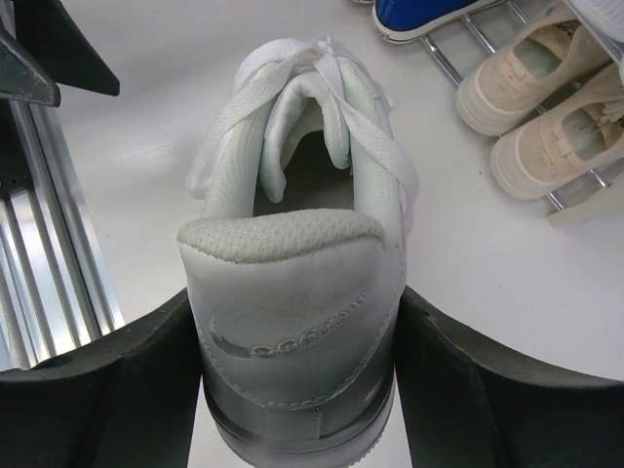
Q1. Could you estimate how far the surface at 476,71 is from the camera? Answer in a sentence.
A1. The depth is 40.9 cm.

Q2. Could you estimate how far the surface at 288,230 is from the camera? Answer in a sentence.
A2. The depth is 8.4 cm.

Q3. Could you estimate how far the surface at 319,255 is from the camera? Answer in a sentence.
A3. The depth is 8.6 cm.

Q4. Could you estimate how far the surface at 341,411 is from the camera? Answer in a sentence.
A4. The depth is 11.4 cm.

Q5. Could you estimate how far the surface at 135,356 is from the camera? Answer in a sentence.
A5. The depth is 7.7 cm.

